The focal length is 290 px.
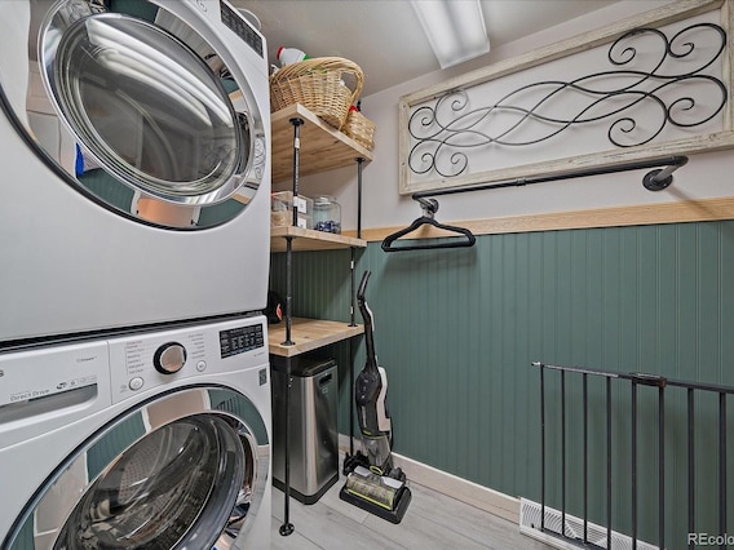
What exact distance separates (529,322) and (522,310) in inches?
2.1

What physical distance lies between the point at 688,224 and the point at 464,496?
54.2 inches

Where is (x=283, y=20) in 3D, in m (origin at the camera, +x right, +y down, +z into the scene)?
(-0.35, -1.06, 1.19)

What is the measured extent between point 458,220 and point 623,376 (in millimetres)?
831

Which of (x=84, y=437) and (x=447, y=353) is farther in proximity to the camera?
(x=447, y=353)

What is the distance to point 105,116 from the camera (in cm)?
57

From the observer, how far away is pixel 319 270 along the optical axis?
179 cm

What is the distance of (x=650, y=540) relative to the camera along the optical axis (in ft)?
3.46

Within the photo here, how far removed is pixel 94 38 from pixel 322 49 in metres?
1.06

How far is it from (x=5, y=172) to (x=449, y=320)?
1.40 meters

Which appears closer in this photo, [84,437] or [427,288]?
[84,437]

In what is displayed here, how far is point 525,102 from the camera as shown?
1.27 m

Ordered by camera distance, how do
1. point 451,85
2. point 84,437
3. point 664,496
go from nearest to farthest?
point 84,437 < point 664,496 < point 451,85

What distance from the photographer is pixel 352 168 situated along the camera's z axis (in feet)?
5.56

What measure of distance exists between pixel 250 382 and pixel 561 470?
1242mm

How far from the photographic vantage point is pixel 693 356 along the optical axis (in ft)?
3.30

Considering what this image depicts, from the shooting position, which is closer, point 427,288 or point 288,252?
point 288,252

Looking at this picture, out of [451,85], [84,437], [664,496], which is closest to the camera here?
[84,437]

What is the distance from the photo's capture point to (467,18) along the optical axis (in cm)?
114

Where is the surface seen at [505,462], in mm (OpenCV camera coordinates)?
(594, 808, 1269)

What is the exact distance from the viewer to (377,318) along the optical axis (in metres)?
1.59

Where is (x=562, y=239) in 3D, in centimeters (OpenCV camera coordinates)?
(78, -14, 119)

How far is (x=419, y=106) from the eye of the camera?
1501 mm
